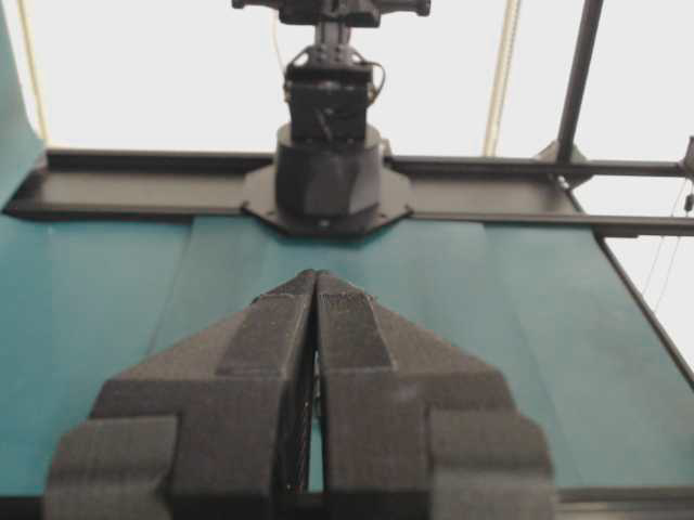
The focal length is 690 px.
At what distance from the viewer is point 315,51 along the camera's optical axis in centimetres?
62.0

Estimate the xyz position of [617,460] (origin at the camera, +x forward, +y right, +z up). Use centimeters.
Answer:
(45.5, 18.8, -13.6)

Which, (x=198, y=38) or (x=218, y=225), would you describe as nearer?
(x=218, y=225)

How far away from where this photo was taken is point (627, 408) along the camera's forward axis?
1.637ft

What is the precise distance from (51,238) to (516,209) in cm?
49.9

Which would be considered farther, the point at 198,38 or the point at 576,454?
the point at 198,38

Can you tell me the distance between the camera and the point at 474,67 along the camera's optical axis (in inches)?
49.42

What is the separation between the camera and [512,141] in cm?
133.4

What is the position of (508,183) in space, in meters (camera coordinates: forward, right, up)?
(0.838, 0.211, 0.088)

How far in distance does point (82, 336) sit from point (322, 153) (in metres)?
0.28

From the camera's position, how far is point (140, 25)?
1171 millimetres

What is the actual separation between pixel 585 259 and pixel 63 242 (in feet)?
1.71

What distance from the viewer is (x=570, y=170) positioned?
0.88 m

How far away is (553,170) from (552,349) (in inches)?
14.76

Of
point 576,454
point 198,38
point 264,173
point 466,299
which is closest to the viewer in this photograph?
point 576,454

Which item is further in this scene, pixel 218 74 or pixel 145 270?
pixel 218 74

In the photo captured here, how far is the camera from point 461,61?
1.25 m

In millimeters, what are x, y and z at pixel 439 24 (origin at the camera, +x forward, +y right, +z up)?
(1210, 186, 407)

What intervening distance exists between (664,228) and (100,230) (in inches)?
23.67

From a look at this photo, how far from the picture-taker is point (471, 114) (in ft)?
4.28

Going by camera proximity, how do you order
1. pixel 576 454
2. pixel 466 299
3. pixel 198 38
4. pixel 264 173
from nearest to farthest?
pixel 576 454 → pixel 466 299 → pixel 264 173 → pixel 198 38

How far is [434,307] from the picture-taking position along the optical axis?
59.6 centimetres

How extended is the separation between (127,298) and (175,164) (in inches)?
11.76
